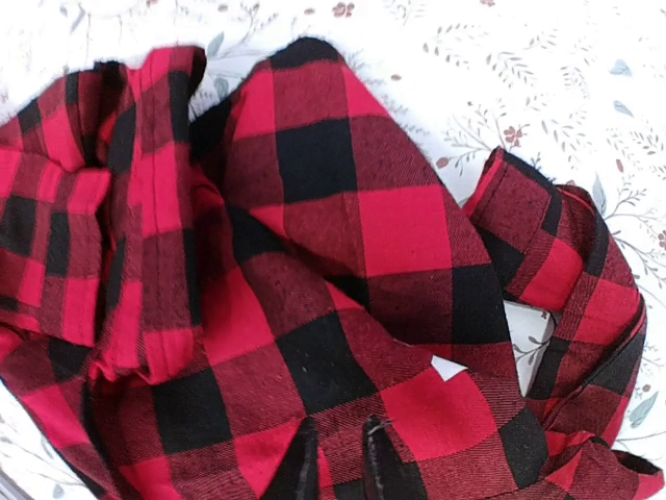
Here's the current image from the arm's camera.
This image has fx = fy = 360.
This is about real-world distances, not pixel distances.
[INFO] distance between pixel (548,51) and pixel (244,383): 28.2 cm
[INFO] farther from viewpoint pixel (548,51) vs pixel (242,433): Pixel (548,51)
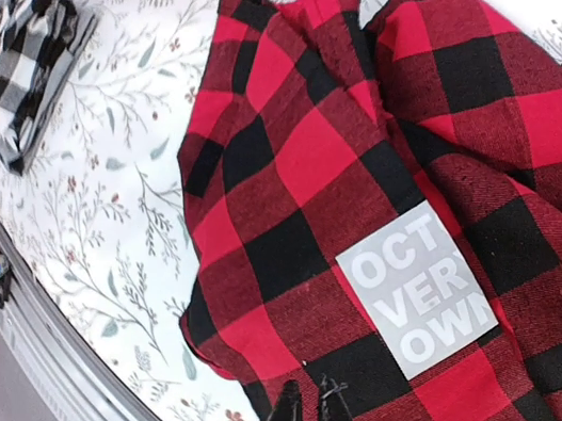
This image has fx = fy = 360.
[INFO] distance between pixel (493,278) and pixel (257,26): 19.9 cm
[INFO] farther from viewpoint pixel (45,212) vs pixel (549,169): Pixel (45,212)
